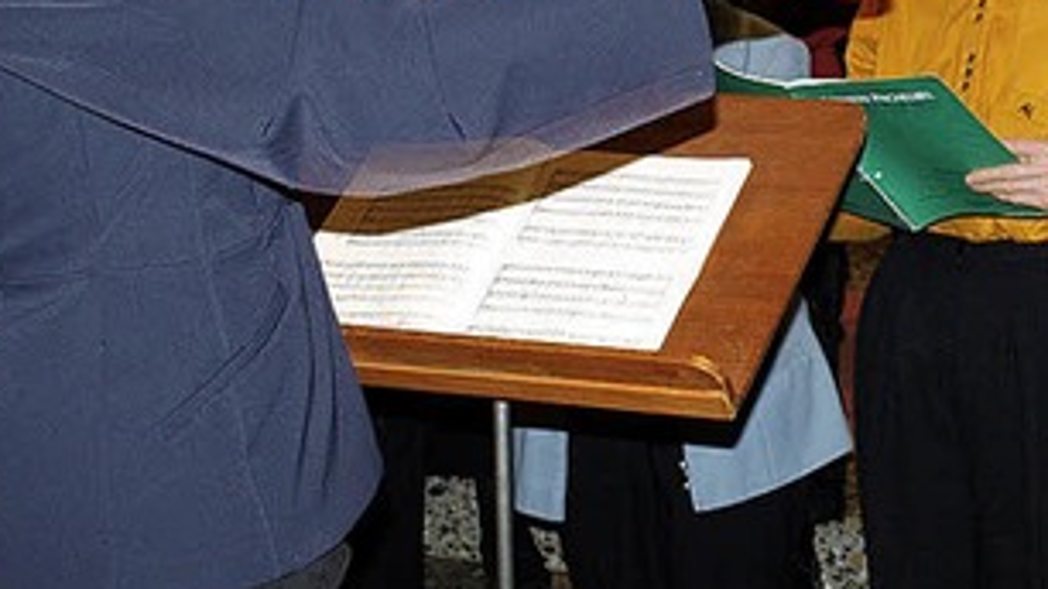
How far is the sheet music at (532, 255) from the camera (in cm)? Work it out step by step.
Edge pixels: (314, 252), (711, 252)
Physical size ≈ 34.6 cm
Size in pixels = 711 − 314 = 397 px
Focal length ≈ 2460 px
Depth = focal length × physical size ÷ size in pixels = 2460 × 34.6 ÷ 397 = 214.4 cm
